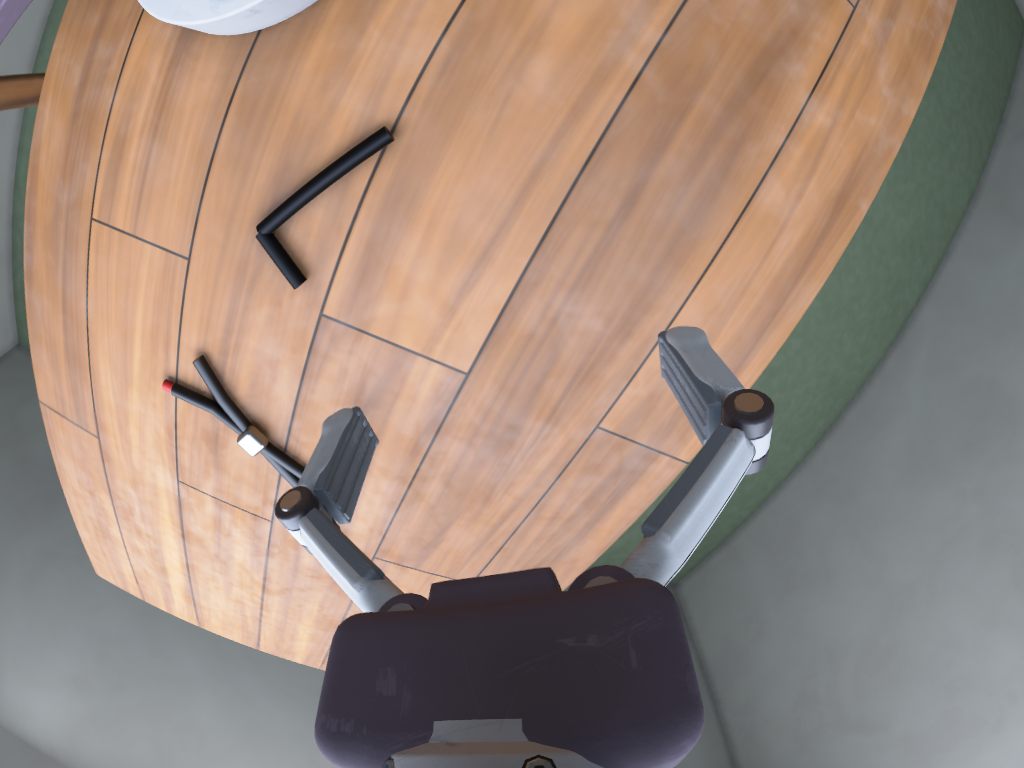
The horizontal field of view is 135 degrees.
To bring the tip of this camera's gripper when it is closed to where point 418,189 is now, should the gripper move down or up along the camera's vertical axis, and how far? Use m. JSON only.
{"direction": "up", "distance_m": 0.126}

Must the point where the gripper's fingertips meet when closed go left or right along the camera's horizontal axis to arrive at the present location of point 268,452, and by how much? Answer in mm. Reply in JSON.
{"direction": "left", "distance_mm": 215}

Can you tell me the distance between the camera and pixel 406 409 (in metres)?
0.341

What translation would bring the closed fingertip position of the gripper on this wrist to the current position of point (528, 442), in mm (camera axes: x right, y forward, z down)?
(15, 238, 48)

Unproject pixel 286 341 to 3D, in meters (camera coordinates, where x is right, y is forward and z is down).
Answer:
(-0.173, 0.301, -0.033)

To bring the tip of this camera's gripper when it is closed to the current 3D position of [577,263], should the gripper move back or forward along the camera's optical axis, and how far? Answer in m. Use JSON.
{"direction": "forward", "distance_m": 0.160}

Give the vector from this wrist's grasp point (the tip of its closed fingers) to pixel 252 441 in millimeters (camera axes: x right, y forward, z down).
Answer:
(-222, 197, 48)

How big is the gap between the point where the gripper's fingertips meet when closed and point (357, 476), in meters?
0.052

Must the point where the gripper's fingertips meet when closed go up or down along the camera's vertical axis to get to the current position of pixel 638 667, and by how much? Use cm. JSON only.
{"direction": "down", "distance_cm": 3.2}

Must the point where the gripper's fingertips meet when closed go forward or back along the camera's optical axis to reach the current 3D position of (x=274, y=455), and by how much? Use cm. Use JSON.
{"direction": "forward", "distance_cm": 21.5}

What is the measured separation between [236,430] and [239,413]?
0.017m

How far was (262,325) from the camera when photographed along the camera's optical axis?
11.51 inches

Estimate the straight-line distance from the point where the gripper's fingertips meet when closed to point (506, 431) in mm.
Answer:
233

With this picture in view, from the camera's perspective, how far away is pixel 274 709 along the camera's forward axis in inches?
30.24

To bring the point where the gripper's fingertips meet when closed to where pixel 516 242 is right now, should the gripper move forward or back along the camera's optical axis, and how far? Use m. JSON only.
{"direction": "forward", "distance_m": 0.149}

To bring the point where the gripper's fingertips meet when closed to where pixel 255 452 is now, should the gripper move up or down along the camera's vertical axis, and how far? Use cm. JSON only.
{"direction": "down", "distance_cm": 5.9}

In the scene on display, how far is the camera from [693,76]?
221mm

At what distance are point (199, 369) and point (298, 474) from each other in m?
0.130

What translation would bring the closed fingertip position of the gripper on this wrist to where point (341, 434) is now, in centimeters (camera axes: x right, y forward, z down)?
(-4.9, -1.0, 1.3)

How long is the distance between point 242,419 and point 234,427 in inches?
0.48
